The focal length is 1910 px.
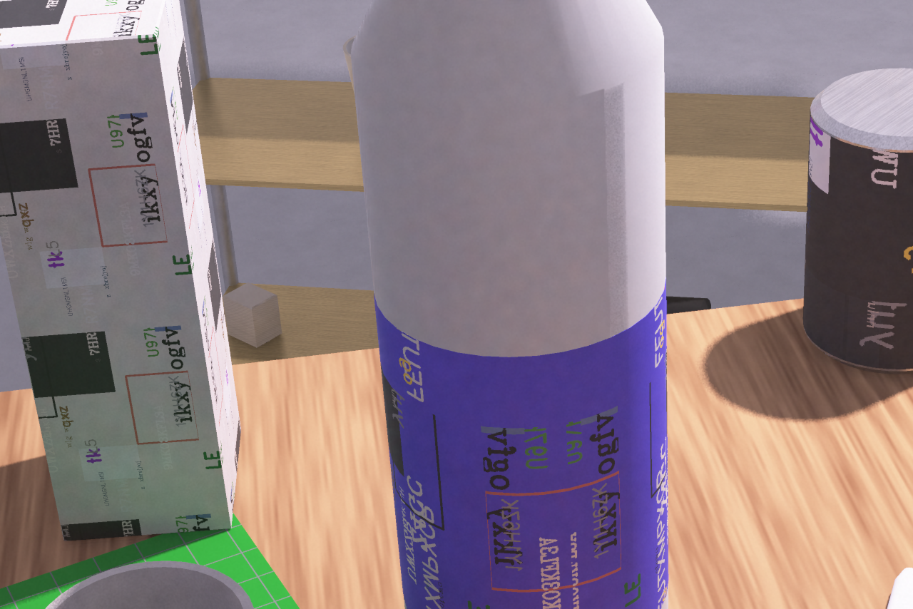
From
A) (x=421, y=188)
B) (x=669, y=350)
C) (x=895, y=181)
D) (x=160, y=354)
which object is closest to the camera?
(x=421, y=188)

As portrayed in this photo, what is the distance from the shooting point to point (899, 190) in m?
0.75

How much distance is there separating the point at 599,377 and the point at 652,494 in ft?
0.19

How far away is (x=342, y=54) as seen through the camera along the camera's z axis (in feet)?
10.79

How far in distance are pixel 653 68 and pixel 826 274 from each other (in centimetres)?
29.3

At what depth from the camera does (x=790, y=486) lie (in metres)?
0.74

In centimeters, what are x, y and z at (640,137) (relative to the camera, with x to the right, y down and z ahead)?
(5.1, -4.6, 52.4)

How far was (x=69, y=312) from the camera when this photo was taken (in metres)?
0.68

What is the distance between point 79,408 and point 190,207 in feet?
0.29

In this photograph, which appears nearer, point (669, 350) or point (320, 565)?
point (320, 565)

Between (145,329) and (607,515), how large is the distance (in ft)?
0.66

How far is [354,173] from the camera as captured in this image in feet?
5.80

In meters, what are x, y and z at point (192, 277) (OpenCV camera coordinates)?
(-0.093, -0.010, 0.677)

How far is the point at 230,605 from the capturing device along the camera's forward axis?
566 millimetres

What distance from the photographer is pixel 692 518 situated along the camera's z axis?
72.4cm

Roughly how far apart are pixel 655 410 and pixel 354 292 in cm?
150.6

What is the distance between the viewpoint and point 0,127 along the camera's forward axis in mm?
645

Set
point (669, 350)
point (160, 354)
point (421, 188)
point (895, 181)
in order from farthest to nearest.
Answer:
1. point (669, 350)
2. point (895, 181)
3. point (160, 354)
4. point (421, 188)

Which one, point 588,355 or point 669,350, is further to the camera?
point 669,350

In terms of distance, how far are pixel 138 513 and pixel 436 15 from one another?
0.976ft

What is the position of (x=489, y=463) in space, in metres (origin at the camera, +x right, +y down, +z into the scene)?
(0.010, 0.046, 0.559)

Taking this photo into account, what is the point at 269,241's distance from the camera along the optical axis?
2.72 meters

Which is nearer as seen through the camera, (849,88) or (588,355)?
(588,355)
